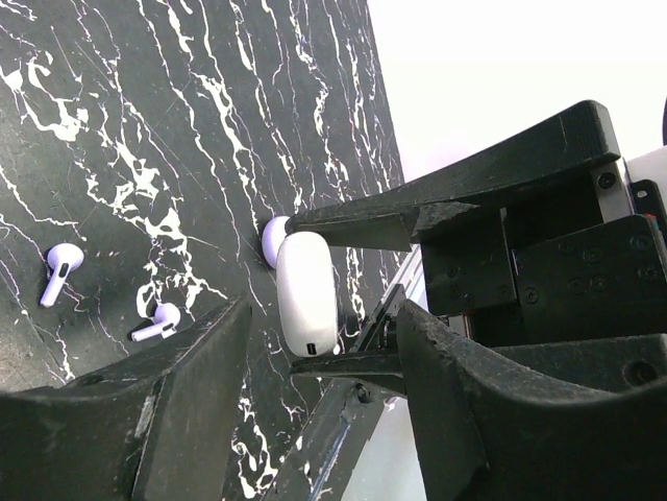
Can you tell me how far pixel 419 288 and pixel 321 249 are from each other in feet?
2.047

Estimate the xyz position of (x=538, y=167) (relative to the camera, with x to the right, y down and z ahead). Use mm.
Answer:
(75, -30, 144)

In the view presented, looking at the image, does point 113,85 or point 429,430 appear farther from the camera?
point 113,85

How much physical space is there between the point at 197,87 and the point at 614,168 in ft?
0.895

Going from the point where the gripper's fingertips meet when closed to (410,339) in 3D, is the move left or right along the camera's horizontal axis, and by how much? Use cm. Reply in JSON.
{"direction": "right", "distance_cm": 2.6}

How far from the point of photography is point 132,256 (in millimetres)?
251

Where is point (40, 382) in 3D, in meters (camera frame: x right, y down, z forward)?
(-0.143, 0.065, 0.202)

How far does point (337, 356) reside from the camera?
0.496 ft

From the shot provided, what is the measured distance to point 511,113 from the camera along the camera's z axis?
634mm

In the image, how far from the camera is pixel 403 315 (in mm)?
132

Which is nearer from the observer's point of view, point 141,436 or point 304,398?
point 141,436

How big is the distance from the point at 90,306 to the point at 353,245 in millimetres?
152

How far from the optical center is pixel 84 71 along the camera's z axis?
0.755 feet

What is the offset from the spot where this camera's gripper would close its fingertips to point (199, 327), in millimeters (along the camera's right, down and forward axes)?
(-32, 1, -39)

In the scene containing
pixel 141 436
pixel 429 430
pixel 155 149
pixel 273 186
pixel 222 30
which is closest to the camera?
pixel 141 436

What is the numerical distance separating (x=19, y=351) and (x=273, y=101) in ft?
0.946

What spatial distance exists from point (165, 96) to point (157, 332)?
0.158 m

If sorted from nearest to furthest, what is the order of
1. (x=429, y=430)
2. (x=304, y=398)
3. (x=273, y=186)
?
(x=429, y=430), (x=273, y=186), (x=304, y=398)

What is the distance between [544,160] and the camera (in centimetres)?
14.3

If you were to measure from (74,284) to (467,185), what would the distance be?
0.673 feet

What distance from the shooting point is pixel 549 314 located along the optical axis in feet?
0.503

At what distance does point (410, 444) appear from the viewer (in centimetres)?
66.4

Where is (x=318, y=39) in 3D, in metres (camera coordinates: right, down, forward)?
(-0.009, -0.247, 0.469)

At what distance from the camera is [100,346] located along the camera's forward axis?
23.0cm

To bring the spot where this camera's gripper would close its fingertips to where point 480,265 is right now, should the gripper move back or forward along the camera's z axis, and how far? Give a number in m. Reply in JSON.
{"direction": "forward", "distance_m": 0.031}

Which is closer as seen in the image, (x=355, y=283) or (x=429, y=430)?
(x=429, y=430)

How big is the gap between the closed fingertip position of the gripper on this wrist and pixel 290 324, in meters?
0.014
